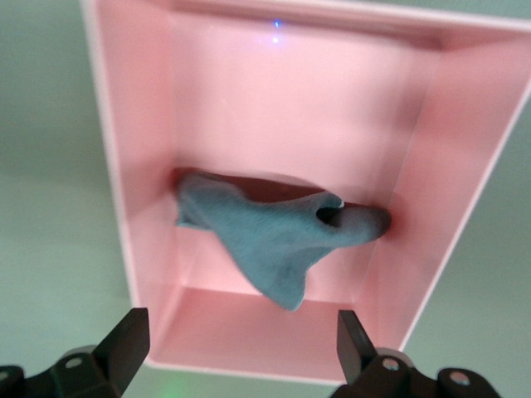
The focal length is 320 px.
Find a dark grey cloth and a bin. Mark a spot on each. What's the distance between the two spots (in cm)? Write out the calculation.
Dark grey cloth: pixel (278, 236), depth ≈ 28.6 cm
Bin: pixel (142, 249), depth ≈ 26.8 cm
Gap across the image ≈ 11.5 cm
Depth gap = 28.6 - 26.8 = 1.8 cm
Total distance = √(gap across the image² + depth gap²) = √(11.5² + 1.8²) = 11.6 cm
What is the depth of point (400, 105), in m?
0.281
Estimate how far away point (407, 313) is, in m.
0.281
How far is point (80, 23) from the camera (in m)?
0.259
